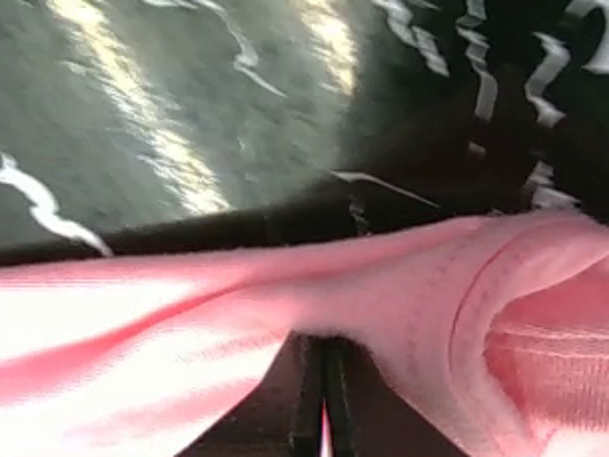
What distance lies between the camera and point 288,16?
0.110 meters

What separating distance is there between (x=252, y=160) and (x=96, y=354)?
0.054 m

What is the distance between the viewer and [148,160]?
0.443 ft

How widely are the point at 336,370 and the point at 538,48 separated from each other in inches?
2.10

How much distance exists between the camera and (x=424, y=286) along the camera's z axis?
0.123 m

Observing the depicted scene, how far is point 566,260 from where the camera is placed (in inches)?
4.64

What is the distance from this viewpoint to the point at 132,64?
123mm

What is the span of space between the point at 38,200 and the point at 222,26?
5.7 cm

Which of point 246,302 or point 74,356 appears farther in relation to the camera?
point 74,356

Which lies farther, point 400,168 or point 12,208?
point 12,208

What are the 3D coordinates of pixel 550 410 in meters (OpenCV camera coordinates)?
(0.042, 0.031, 0.130)

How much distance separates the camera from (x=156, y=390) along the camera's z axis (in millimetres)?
152

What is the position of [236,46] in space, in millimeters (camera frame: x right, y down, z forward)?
(-10, -27, 116)

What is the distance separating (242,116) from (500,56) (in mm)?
41

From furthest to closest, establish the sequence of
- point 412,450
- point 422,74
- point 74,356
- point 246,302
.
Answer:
point 74,356 → point 246,302 → point 422,74 → point 412,450

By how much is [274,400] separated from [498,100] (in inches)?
2.04

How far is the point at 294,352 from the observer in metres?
0.125

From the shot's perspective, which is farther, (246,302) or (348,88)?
(246,302)

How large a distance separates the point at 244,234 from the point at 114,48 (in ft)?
0.128

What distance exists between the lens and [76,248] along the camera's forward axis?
0.155 m

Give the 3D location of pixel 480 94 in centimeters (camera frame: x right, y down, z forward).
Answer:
(2.5, -1.9, 11.0)

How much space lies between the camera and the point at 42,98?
5.20 inches

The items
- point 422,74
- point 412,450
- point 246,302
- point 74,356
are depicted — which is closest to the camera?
point 412,450
